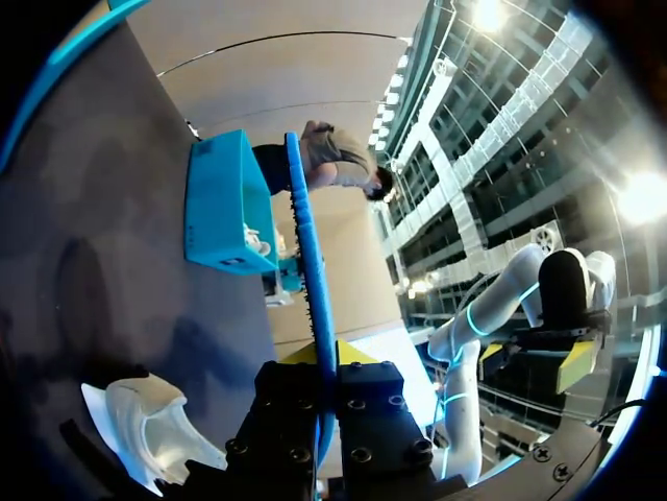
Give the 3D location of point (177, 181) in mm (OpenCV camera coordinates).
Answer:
(-325, -158, 364)

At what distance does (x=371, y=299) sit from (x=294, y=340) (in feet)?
3.25

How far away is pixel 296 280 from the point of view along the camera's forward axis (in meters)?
2.00

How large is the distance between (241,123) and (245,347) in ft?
6.31

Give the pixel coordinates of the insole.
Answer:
(310, 260)

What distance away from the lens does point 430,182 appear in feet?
17.03

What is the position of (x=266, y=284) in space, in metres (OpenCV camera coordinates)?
(-0.619, 0.271, 2.018)

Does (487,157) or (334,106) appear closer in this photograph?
(334,106)

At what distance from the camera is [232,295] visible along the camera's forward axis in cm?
61.1

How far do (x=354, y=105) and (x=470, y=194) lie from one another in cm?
379.2

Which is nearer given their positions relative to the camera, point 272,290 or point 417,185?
point 272,290

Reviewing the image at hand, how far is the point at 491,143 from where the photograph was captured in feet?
8.94

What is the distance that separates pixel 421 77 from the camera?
134.80 inches

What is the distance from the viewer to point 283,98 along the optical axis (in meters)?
1.48

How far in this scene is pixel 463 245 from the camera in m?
4.56

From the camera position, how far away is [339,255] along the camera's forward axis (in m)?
2.66

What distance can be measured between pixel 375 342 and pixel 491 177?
4267 millimetres

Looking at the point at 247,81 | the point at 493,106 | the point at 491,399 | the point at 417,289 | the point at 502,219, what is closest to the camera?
the point at 247,81
